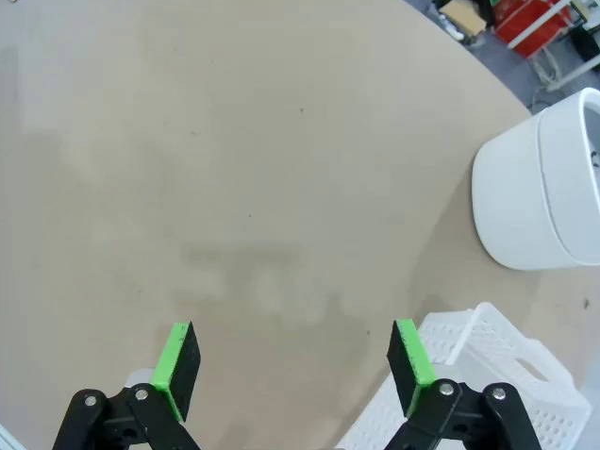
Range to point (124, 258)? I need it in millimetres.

229

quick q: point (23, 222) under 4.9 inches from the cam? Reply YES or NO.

NO.

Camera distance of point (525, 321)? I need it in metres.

0.286

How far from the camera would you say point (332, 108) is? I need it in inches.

10.9

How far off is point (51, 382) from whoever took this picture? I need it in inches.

7.9

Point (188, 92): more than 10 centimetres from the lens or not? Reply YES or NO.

YES.

